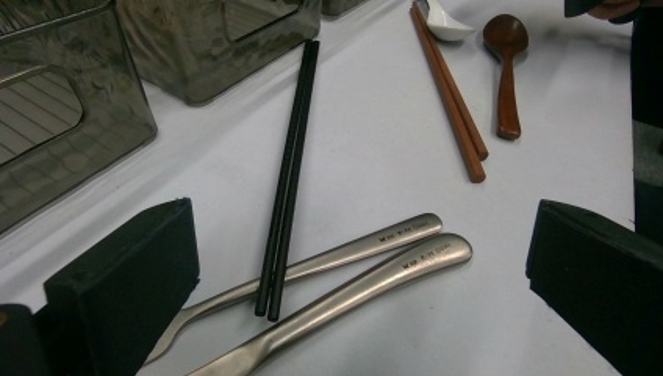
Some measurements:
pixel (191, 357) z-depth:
12.9 cm
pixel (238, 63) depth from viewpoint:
23.5 cm
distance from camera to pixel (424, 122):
23.8 cm
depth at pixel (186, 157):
19.7 cm
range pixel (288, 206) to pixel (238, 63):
12.1 cm
